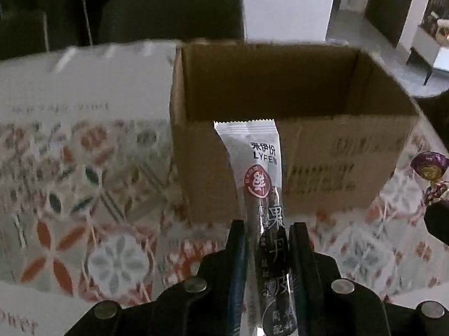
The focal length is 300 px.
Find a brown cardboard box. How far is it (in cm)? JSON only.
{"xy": [344, 118], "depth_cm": 23.3}
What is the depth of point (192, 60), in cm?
31.6
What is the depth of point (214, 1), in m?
0.62
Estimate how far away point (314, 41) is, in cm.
144.6
